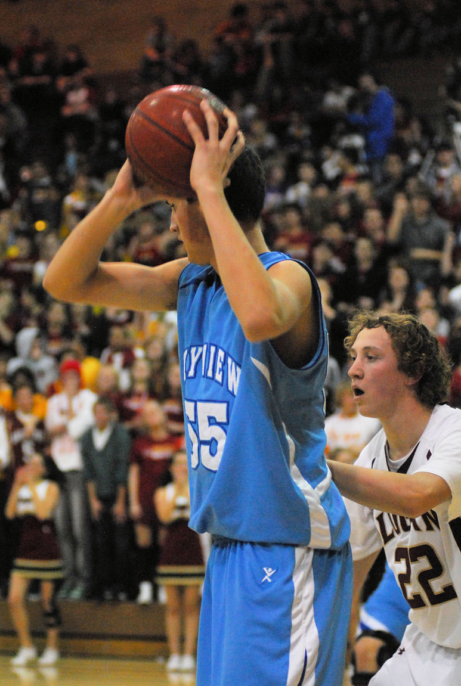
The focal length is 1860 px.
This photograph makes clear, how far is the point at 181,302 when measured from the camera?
5.00 m

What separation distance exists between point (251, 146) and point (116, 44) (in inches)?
1210

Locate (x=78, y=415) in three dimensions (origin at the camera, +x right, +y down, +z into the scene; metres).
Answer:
(-1.36, 0.64, 16.56)

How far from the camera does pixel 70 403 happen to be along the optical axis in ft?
54.8

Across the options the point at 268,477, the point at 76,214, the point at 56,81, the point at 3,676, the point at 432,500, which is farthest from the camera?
the point at 56,81

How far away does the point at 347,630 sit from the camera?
15.7ft

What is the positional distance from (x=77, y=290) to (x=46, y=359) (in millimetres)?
13942

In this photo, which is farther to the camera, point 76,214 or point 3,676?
point 76,214

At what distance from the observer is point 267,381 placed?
439cm

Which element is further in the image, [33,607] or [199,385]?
[33,607]

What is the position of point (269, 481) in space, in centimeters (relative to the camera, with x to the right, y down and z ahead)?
(9, 32, 434)

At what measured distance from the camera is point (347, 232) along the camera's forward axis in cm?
1861

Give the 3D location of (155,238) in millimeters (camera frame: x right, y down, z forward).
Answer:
(-828, -1159, 20608)

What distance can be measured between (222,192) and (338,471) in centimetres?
106

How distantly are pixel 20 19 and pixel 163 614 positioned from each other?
2292 cm

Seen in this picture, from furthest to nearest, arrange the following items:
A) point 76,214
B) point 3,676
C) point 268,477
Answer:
point 76,214
point 3,676
point 268,477

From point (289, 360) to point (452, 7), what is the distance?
23.1 m

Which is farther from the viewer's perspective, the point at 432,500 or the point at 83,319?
the point at 83,319

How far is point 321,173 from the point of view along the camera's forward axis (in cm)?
2294

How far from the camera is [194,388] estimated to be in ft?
15.2

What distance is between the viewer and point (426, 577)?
228 inches

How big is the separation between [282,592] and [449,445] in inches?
50.7

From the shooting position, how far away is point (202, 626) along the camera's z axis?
185 inches
